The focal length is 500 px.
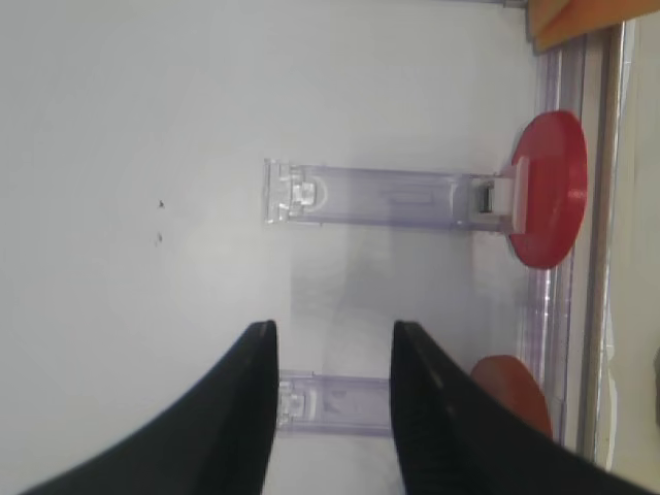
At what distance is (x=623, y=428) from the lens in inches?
12.37

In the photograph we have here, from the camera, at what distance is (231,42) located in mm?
310

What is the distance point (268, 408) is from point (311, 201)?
0.211 m

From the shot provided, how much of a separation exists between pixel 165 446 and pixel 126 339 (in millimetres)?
262

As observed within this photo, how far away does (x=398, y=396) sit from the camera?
0.352 ft

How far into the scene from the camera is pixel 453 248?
0.311m

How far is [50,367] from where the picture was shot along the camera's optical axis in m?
0.306

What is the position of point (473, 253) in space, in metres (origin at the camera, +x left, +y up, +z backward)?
(-0.088, -0.017, -0.312)

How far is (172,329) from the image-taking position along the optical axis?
12.10 inches

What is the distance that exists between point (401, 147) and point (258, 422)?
9.37 inches

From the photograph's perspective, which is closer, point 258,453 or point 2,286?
point 258,453

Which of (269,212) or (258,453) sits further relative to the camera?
(269,212)

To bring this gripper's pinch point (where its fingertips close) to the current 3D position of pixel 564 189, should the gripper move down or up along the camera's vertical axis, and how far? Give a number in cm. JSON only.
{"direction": "up", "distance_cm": 4.5}

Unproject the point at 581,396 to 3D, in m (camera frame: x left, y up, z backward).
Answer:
(-0.153, -0.104, -0.312)

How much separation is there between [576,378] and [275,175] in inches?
8.75

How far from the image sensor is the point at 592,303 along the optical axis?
0.308 metres

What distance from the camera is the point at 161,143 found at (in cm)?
30.8

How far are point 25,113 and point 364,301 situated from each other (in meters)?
0.234

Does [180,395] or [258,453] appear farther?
[180,395]

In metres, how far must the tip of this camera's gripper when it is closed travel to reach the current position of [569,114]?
0.187

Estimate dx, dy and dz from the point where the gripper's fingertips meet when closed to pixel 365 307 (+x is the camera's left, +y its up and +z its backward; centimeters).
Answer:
(-2.0, -2.2, -18.9)

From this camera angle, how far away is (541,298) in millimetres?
312

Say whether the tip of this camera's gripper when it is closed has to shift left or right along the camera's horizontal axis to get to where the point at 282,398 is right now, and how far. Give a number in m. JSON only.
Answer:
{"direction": "left", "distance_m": 0.031}

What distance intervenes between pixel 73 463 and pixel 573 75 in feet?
1.254

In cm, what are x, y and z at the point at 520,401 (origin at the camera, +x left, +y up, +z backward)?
(-8.6, -8.0, -23.1)
